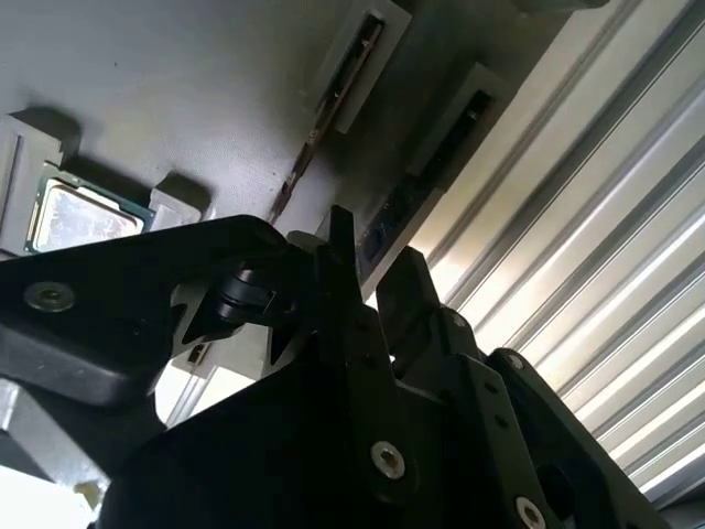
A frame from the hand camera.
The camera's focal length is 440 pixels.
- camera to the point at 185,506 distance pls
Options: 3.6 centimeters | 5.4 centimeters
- 5.4 centimeters
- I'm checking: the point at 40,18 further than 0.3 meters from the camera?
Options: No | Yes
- No
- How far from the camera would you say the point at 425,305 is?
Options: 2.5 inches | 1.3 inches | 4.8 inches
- 4.8 inches
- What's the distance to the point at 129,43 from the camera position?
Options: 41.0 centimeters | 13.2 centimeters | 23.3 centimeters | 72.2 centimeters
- 13.2 centimeters
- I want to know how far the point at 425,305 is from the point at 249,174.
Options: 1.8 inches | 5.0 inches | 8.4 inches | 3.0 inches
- 3.0 inches
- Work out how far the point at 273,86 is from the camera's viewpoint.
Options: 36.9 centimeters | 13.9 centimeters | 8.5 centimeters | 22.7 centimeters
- 13.9 centimeters
